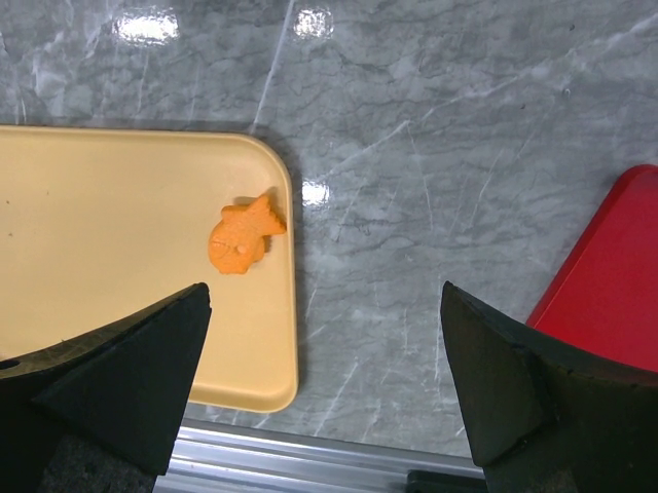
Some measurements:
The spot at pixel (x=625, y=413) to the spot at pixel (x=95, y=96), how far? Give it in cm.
Estimated: 30.4 centimetres.
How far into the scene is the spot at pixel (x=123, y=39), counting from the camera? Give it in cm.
About 23.9 centimetres.
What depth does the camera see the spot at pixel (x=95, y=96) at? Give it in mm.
It's 256 millimetres away.
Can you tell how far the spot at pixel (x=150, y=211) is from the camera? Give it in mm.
The spot at pixel (x=150, y=211) sits about 281 millimetres away.
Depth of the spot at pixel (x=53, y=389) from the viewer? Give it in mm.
I'd estimate 69 millimetres.
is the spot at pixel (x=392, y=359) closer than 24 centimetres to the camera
nope
